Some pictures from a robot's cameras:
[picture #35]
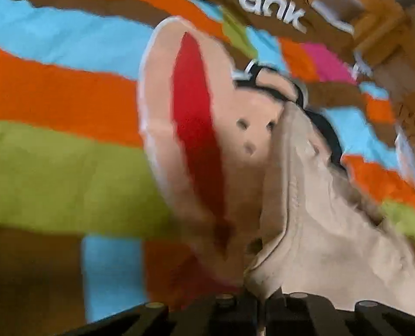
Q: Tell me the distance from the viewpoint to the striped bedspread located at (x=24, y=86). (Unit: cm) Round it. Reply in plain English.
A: Estimated at 23cm.
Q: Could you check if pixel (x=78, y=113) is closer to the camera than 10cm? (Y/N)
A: N
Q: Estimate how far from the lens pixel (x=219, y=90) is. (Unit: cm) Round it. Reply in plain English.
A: The depth is 38cm.
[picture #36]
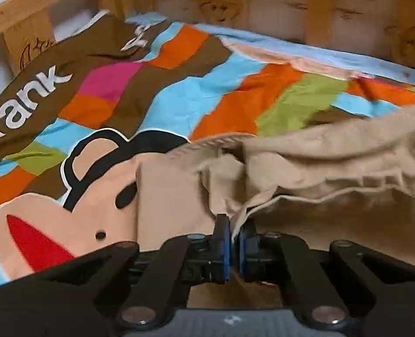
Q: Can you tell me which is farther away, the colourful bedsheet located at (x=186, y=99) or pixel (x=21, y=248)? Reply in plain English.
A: The colourful bedsheet located at (x=186, y=99) sits farther back.
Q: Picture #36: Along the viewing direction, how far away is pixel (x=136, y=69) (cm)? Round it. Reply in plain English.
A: Pixel (x=136, y=69) sits about 52cm away.
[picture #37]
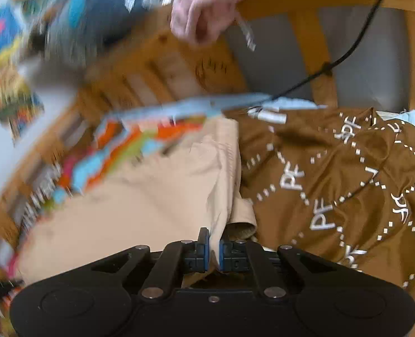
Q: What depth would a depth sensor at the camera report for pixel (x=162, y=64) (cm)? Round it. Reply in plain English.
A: Estimated at 52cm.
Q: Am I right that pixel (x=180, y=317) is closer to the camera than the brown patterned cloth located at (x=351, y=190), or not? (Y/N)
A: Y
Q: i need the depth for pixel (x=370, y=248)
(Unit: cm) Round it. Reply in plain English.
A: Close to 13cm.
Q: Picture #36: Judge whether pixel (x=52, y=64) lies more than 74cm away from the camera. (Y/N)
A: N
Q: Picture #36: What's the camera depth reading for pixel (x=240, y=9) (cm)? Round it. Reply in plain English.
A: Around 65cm.
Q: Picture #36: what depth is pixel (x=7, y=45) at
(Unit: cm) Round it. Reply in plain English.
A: About 52cm from the camera.
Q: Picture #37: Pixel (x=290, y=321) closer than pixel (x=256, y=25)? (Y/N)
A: Y
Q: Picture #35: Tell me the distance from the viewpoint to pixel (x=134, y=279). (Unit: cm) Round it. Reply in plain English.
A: Roughly 20cm from the viewpoint.
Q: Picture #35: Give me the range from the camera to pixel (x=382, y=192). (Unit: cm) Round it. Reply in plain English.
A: Maybe 48cm.
